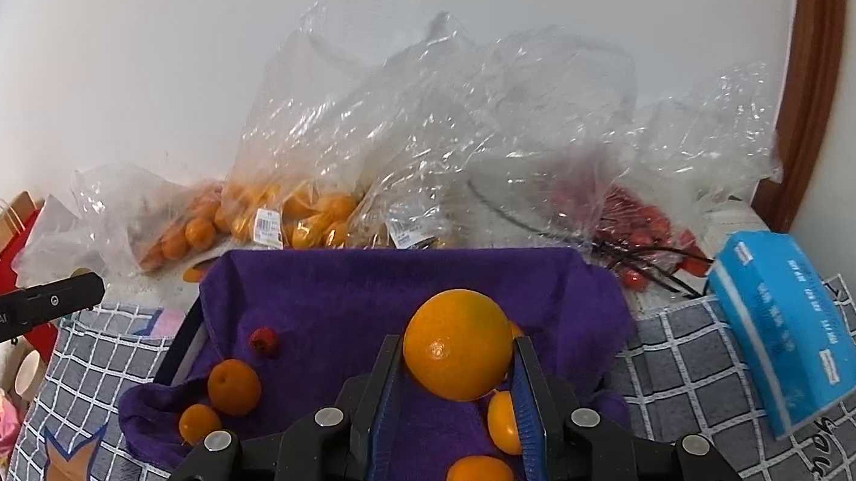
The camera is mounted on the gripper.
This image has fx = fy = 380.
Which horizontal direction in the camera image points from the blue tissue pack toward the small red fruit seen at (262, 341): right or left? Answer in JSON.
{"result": "left"}

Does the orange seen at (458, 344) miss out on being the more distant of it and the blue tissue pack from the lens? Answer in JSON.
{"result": "yes"}

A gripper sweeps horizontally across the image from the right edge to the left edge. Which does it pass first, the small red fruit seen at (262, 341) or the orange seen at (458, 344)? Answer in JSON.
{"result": "the orange"}

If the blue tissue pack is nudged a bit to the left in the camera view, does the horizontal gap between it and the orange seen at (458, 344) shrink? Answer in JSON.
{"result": "yes"}

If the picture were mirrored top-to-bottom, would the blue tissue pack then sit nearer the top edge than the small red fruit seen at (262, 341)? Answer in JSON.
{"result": "no"}

